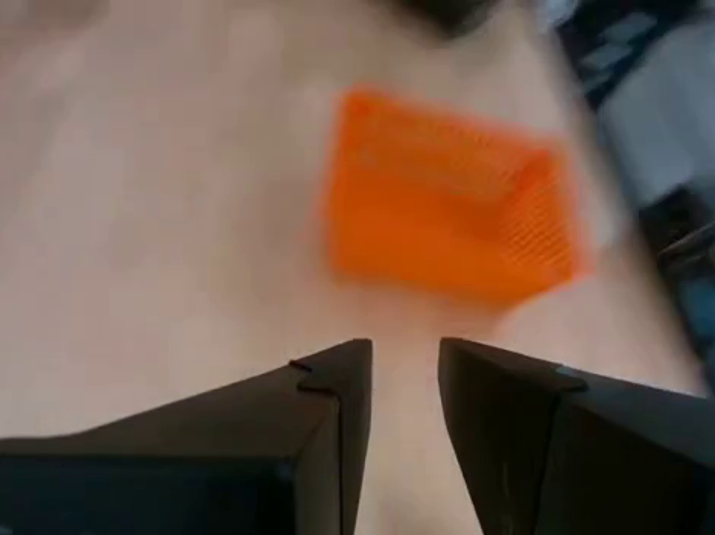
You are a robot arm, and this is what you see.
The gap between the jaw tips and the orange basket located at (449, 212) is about two hundred fifty-one millimetres.
